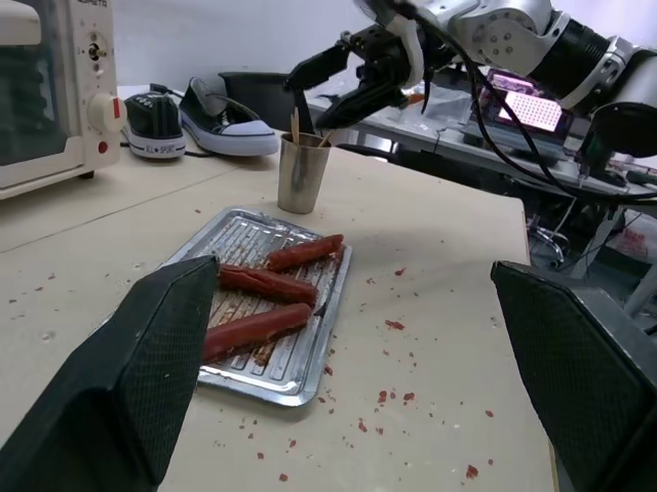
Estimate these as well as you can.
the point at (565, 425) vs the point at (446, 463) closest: The point at (565, 425)
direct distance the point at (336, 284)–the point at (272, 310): 0.066 m
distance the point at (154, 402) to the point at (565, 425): 0.072 m
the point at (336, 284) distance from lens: 0.354 m
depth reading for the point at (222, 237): 0.398 m
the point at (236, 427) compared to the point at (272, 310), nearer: The point at (236, 427)
